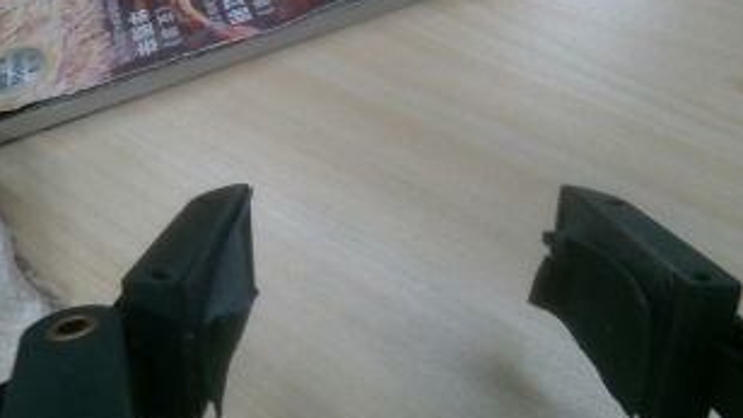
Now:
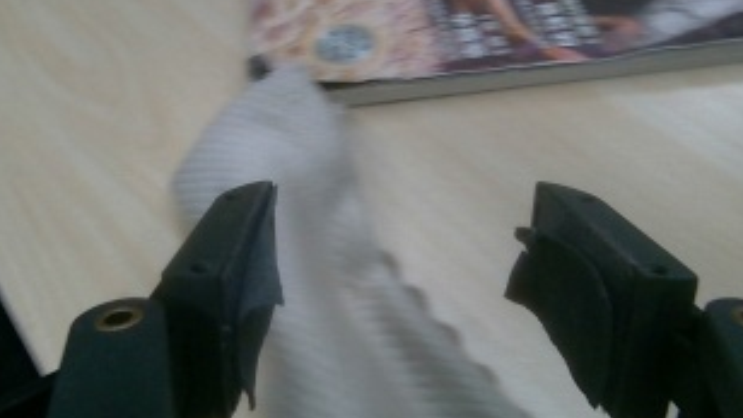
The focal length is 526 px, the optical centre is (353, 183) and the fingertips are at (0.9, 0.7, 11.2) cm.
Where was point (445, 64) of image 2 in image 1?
[115, 68]
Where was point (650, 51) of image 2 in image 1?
[321, 10]
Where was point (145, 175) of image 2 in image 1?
out of view
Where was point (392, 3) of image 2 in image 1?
[67, 15]
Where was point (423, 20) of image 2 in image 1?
[98, 26]
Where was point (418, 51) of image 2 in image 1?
[89, 61]
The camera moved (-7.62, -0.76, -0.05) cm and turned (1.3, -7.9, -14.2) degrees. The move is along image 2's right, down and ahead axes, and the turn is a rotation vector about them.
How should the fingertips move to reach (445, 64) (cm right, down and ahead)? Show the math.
In image 1: (115, 68)
Lens distortion: small
With the camera's turn undone = (115, 68) rotated by (-1.3, 7.9, 14.2) degrees = (230, 42)
Parallax in x = 230 − 445 = -215 px
Pixels from centre = 230 − 353 = -123 px
Depth = (focal length × move right − pixels from centre × move ahead) ÷ parallax = (526 × (-7.62) − (-123) × (-0.05)) ÷ (-215) = (-4008.12 − 6.15) ÷ (-215) = -4014.27 ÷ (-215) = 18.7 cm
Right of the camera = (x − centre x) × depth ÷ focal length = (445 − 353) × 18.7 ÷ 526 = 3.3 cm
Down from the camera = (y − centre y) × depth ÷ focal length = (64 − 183) × 18.7 ÷ 526 = -4.2 cm
Offset = (right, down, depth) − fingertips = (3.3, -4.2, 18.7) − (0.9, 0.7, 11.2) = (2.4, -4.9, 7.5) cm
Between the fingers? no
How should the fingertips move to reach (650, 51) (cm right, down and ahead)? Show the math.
In image 1: (321, 10)
Lens distortion: small
With the camera's turn undone = (321, 10) rotated by (-1.3, 7.9, 14.2) degrees = (435, 28)
Parallax in x = 435 − 650 = -215 px
Pixels from centre = 435 − 353 = 82 px
Depth = (focal length × move right − pixels from centre × move ahead) ÷ parallax = (526 × (-7.62) − 82 × (-0.05)) ÷ (-215) = (-4008.12 − (-4.1)) ÷ (-215) = -4004.02 ÷ (-215) = 18.6 cm
Right of the camera = (x − centre x) × depth ÷ focal length = (650 − 353) × 18.6 ÷ 526 = 10.5 cm
Down from the camera = (y − centre y) × depth ÷ focal length = (51 − 183) × 18.6 ÷ 526 = -4.7 cm
Offset = (right, down, depth) − fingertips = (10.5, -4.7, 18.6) − (0.9, 0.7, 11.2) = (9.6, -5.4, 7.4) cm
Between the fingers? no
